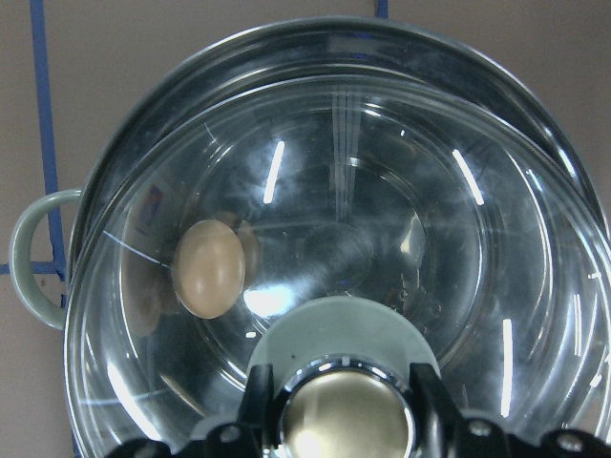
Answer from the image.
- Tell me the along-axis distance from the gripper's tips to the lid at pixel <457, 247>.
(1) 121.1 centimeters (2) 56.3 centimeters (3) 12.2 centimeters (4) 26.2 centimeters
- 3
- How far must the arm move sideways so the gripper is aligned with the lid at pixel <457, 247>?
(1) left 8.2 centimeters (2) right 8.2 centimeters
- 2
